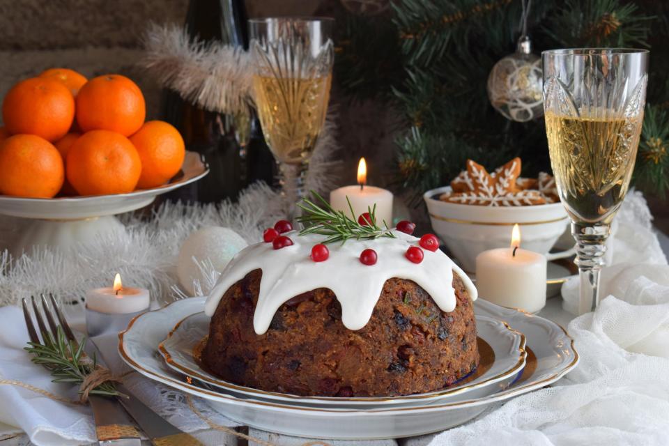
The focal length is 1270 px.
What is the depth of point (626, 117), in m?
0.897
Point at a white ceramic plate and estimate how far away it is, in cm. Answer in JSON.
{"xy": [332, 419], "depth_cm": 75.8}
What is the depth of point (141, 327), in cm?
85.6
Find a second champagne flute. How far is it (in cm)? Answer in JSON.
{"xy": [593, 142], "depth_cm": 90.1}
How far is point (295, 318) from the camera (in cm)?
78.4
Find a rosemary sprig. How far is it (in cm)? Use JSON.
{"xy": [337, 221], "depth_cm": 83.8}
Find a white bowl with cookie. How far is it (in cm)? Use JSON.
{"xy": [494, 218], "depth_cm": 103.1}
